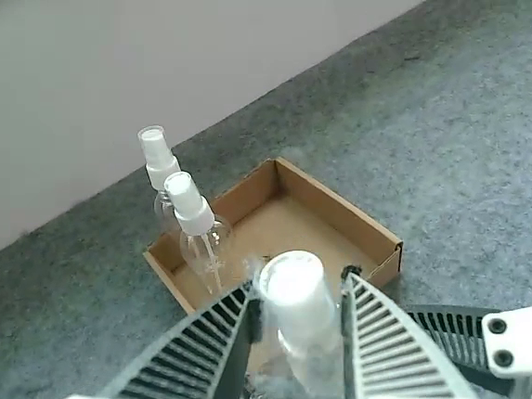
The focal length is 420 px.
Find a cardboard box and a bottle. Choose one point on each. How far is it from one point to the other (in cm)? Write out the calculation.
Cardboard box: at (280, 211), depth ≈ 40.4 cm
Bottle: at (206, 234), depth ≈ 28.6 cm
Gap in the image plane ≈ 5.5 cm
Depth gap = 40.4 − 28.6 = 11.8 cm
Straight-line distance = √(gap in the image plane² + depth gap²) = √(5.5² + 11.8²) = 13.0 cm
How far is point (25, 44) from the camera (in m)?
0.366
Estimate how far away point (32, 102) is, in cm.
39.4
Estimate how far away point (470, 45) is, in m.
0.517
